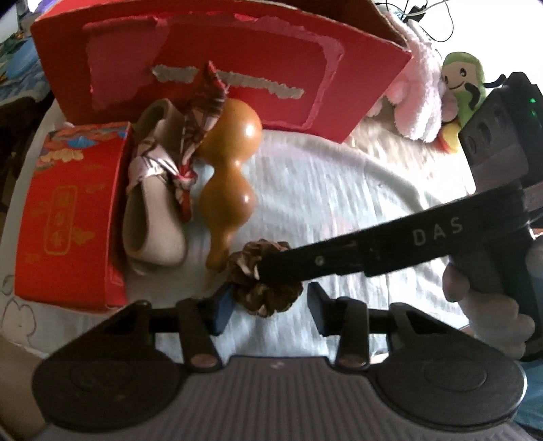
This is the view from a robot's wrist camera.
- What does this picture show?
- A black gripper reaches over a light cloth crowded with a red box, an orange gourd, a red packet and a faceted brown object, while a gloved hand is at the right and plush toys sit in the background.
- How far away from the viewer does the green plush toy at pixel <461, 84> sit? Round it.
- 22 cm.
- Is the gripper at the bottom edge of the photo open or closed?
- The gripper is open, with its two fingers apart.
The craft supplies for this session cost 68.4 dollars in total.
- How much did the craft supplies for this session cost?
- They cost 68.4 dollars.
